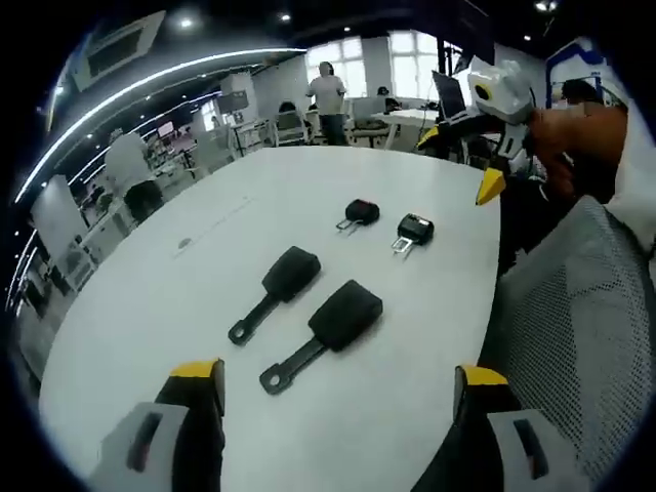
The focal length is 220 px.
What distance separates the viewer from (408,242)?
328 millimetres

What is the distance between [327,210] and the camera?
1.376ft

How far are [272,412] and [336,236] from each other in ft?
0.90

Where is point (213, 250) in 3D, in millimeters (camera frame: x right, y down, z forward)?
(-227, -19, 353)

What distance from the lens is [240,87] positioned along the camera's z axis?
11.217ft

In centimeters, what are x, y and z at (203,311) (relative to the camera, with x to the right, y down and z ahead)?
(-18.5, 6.9, 25.4)

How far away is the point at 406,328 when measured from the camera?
226 mm

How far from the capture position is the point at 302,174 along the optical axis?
59.4 cm

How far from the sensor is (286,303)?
263 millimetres

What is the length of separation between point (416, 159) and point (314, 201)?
43.7 cm

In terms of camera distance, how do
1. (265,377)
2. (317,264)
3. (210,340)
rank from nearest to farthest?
1. (265,377)
2. (210,340)
3. (317,264)

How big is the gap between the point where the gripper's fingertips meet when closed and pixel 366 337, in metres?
0.11

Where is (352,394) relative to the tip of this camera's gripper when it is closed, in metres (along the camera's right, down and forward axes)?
(0.011, 0.069, 0.063)

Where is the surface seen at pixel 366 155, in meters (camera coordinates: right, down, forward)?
(0.106, -0.378, 0.703)

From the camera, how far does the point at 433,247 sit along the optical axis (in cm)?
31.8

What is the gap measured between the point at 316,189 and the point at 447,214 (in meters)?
0.31

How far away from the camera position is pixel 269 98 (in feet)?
12.86

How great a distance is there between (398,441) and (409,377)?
67mm

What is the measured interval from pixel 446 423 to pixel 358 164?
0.67 meters

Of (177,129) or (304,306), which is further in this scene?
(177,129)

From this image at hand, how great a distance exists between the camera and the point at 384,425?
0.15 m

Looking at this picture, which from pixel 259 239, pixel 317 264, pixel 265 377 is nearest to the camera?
pixel 265 377

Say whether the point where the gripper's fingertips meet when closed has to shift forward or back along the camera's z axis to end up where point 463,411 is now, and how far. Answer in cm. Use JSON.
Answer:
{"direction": "back", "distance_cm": 5.7}

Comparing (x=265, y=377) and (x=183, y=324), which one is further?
(x=183, y=324)

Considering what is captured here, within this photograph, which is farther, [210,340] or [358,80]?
[358,80]

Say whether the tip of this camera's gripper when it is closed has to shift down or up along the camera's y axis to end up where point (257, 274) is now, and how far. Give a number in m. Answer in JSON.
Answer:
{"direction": "up", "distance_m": 0.039}

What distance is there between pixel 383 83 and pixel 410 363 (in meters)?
4.86
